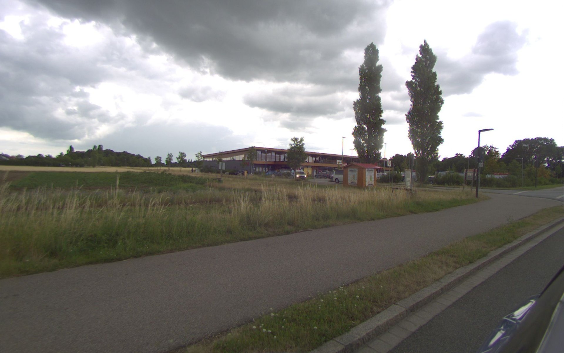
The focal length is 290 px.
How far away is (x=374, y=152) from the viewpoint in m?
36.9

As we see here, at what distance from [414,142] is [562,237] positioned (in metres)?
26.5

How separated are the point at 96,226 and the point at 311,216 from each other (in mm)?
5343

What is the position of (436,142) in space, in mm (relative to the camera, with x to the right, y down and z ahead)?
(16289, -3030, 30094)

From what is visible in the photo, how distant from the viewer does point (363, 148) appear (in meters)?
36.9

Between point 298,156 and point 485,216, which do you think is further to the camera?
point 298,156

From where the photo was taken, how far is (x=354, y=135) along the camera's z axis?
37.8 metres

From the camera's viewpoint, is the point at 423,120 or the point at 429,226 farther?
the point at 423,120

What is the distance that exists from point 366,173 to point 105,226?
2603 centimetres

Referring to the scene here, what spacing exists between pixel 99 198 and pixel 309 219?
10.4 meters

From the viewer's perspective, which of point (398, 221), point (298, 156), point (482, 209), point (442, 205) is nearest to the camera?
point (398, 221)

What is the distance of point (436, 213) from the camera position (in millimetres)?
10863

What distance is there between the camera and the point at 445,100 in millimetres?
30837

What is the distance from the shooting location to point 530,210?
12.0 metres

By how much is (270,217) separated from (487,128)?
53.2 feet

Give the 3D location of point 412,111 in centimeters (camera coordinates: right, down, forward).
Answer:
(1475, -653, 3211)

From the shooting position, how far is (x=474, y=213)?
10893 millimetres

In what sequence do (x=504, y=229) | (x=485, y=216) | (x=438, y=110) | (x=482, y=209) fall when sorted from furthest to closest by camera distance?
(x=438, y=110) > (x=482, y=209) > (x=485, y=216) > (x=504, y=229)

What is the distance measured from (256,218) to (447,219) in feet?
20.1

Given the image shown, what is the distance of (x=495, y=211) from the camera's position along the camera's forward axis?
37.1ft

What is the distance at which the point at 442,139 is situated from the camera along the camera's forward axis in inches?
1226

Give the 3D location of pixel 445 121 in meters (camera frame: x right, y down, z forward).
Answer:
(17.39, -5.15, 30.30)

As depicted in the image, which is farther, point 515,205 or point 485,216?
point 515,205
